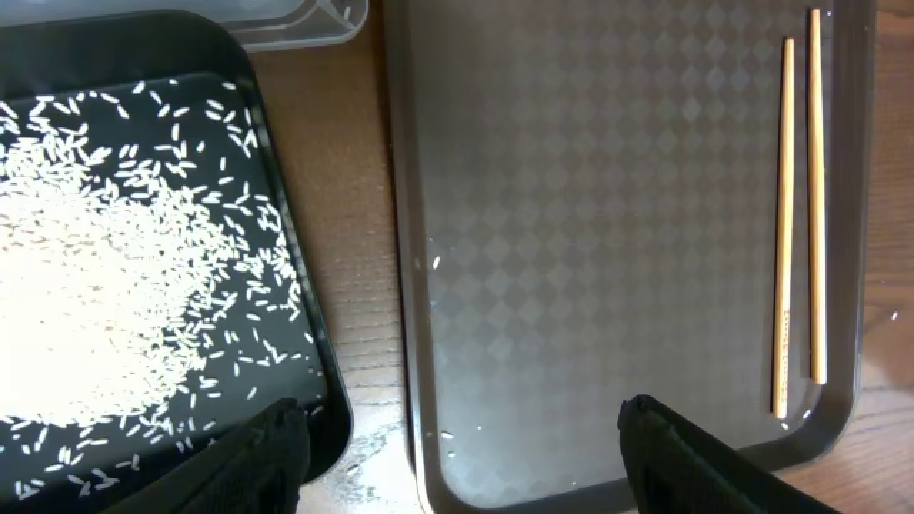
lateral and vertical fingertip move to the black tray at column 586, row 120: 7 centimeters right / 3 centimeters up.
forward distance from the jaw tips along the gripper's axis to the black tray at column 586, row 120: 19 centimeters.
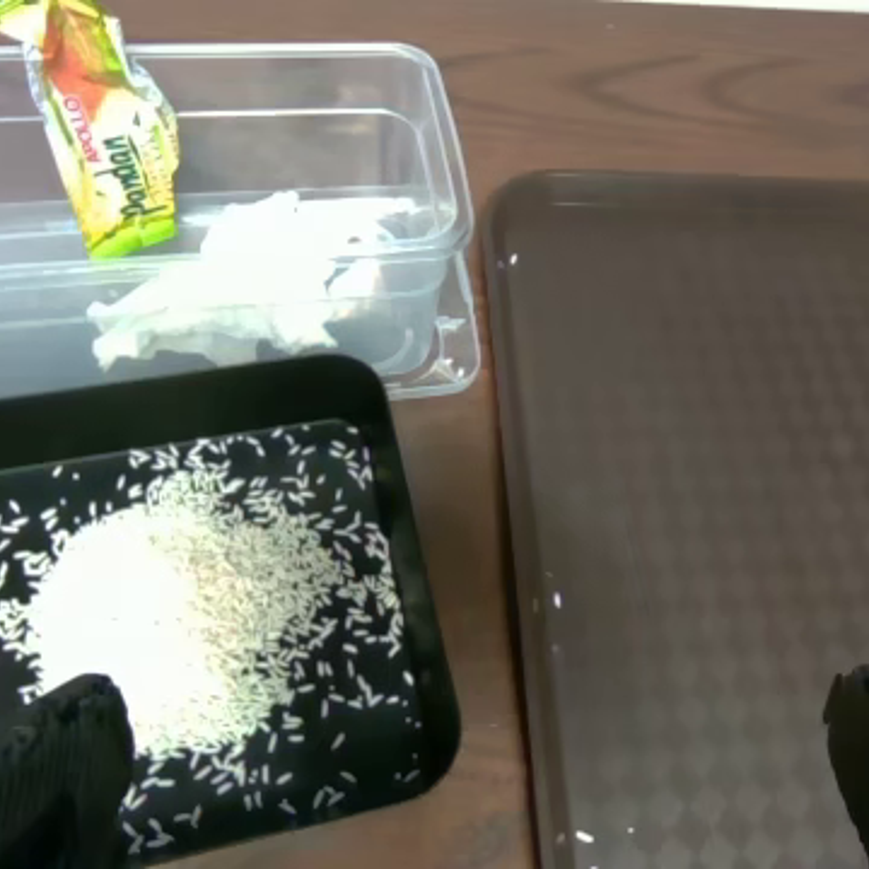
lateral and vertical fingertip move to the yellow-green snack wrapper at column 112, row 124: 17 centimeters left / 4 centimeters up.
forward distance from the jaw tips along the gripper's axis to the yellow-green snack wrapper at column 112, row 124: 32 centimeters.
